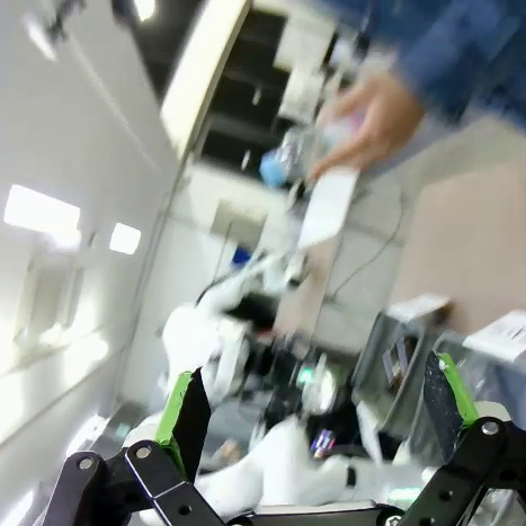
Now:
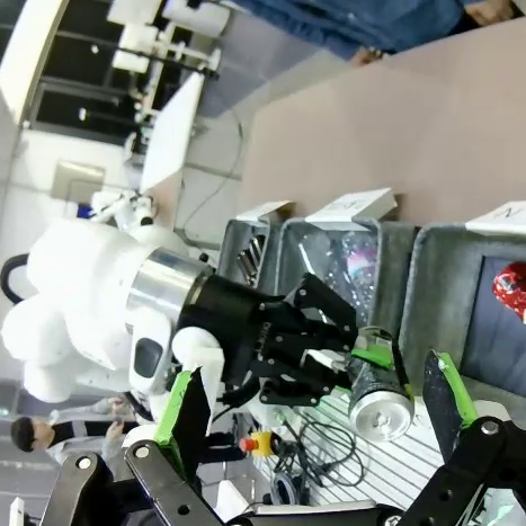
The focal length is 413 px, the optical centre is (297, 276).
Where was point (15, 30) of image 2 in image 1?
[180, 67]
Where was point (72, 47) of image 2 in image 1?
[238, 89]
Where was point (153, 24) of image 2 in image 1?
[319, 74]
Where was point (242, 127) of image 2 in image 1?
[406, 190]
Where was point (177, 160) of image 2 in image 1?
[336, 223]
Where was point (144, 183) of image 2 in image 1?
[302, 238]
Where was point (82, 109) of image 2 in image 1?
[247, 151]
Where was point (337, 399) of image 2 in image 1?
hidden
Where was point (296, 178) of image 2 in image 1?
[459, 276]
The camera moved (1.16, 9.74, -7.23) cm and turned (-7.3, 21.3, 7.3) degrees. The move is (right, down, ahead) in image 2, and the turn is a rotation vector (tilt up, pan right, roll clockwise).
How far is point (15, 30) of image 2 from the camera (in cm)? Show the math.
Match in image 1: (180, 67)
Lens distortion: too large to triangulate
Estimated depth: about 403.0 cm
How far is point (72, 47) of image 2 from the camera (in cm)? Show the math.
Match in image 1: (238, 89)
Lens distortion: too large to triangulate
Estimated depth: about 481.6 cm
